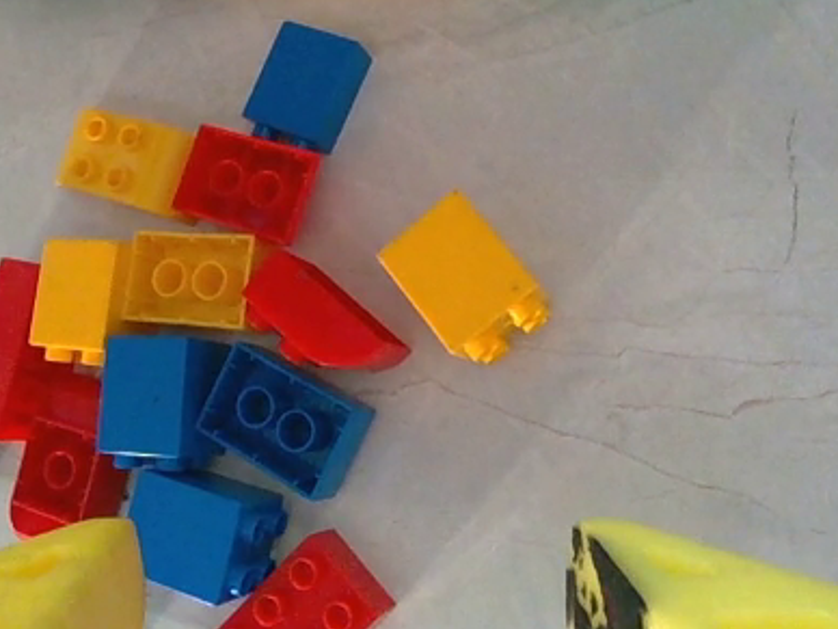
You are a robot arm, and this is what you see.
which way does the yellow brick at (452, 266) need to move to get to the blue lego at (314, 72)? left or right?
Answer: left
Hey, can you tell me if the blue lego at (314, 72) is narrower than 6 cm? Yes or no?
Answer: yes
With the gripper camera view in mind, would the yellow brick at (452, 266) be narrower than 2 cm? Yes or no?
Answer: no
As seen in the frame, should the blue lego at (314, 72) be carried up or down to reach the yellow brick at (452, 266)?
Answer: down
